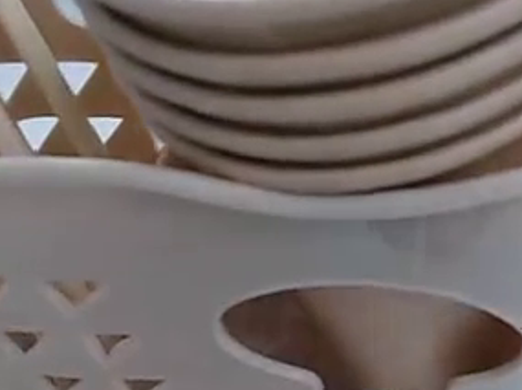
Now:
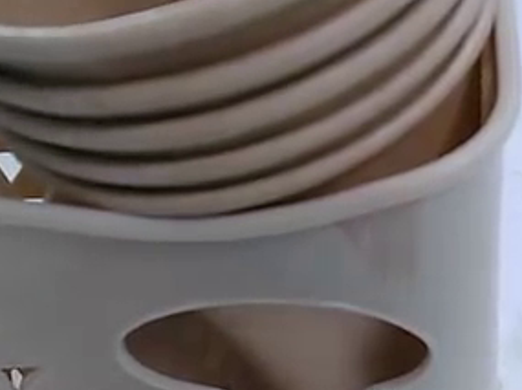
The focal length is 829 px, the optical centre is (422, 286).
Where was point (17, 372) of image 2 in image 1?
[109, 339]
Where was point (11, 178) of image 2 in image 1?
[105, 140]
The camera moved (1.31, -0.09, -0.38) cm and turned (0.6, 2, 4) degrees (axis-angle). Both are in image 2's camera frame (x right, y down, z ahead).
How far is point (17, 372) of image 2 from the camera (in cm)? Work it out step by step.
Same point in image 1: (109, 339)
Lens distortion: small
Without the rotation = (109, 339) rotated by (-0.6, -2, -4) degrees = (80, 372)
Disparity in x = 80 - 17 = 63 px
Pixels from centre = 80 - 422 = -342 px
Depth = (focal length * move right - pixels from centre * move ahead) / disparity = (829 * 1.31 - (-342) * (-0.38)) / 63 = (1085.99 - 129.96) / 63 = 956.03 / 63 = 15.2 cm
